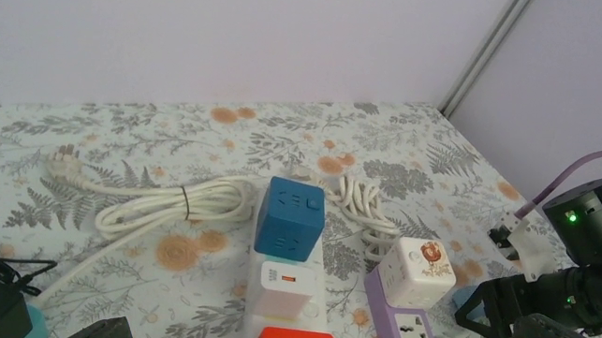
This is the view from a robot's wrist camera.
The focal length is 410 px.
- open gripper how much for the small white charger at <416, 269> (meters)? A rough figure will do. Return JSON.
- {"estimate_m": 0.08}
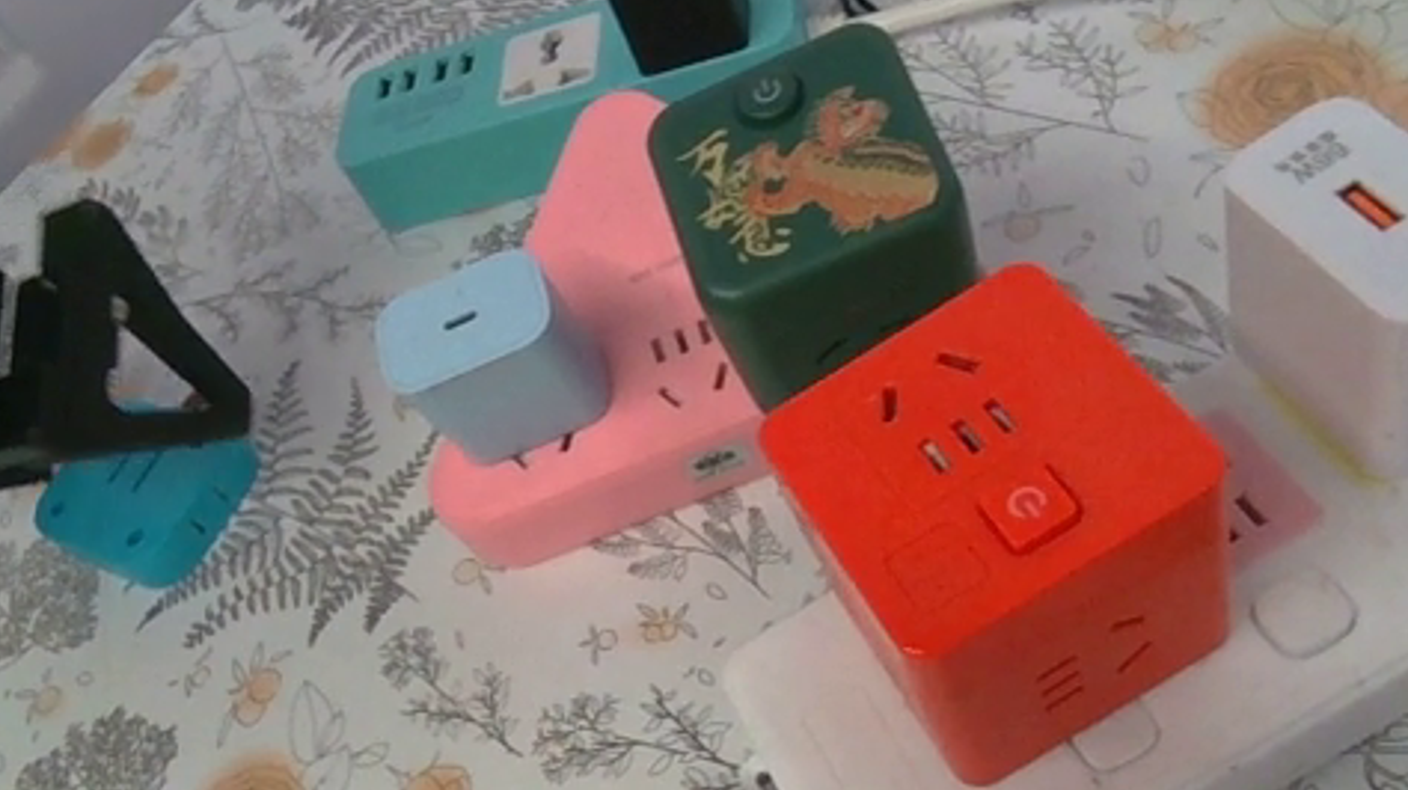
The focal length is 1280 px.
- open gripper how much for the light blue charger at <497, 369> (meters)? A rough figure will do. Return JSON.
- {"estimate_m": 0.04}
